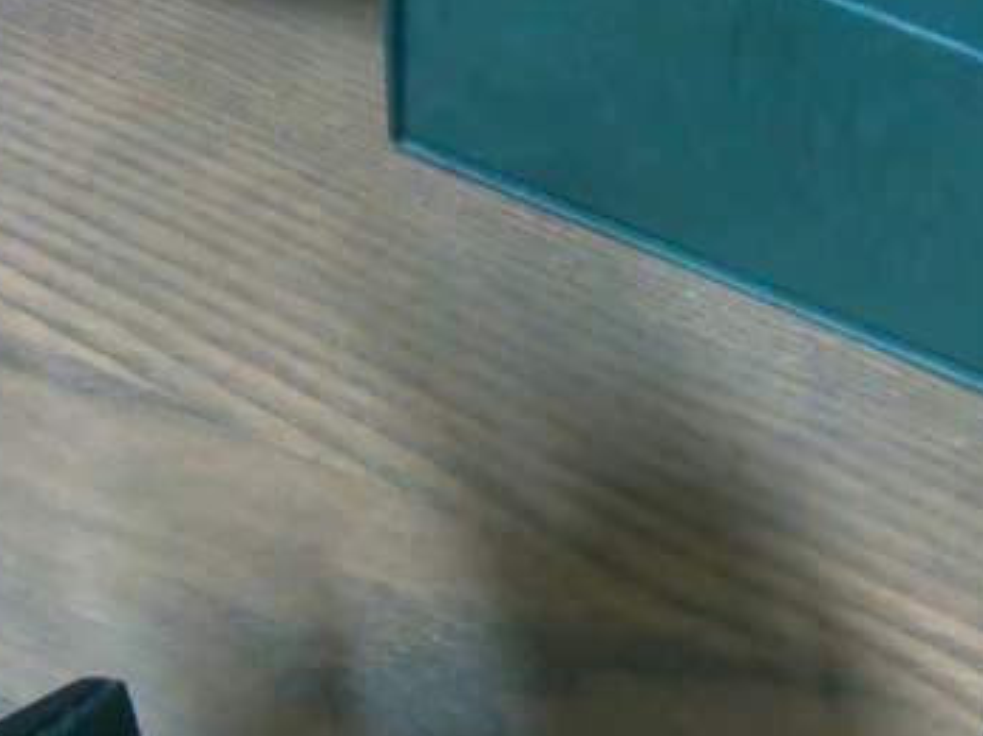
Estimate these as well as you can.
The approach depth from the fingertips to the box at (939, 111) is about 10.6 cm.
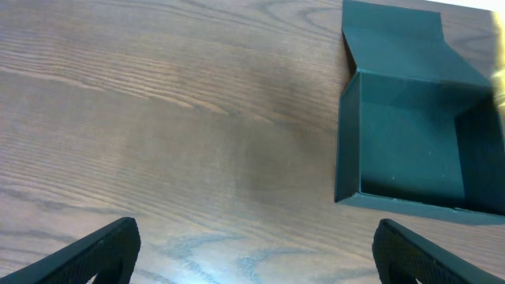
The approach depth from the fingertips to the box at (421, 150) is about 29.5 cm.
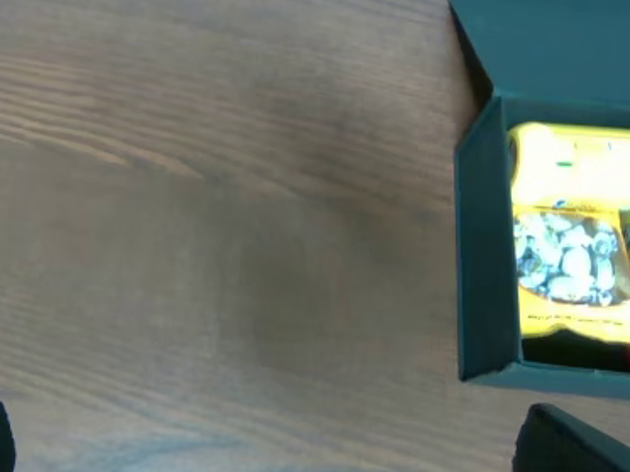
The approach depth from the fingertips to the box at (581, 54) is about 37.1 cm.
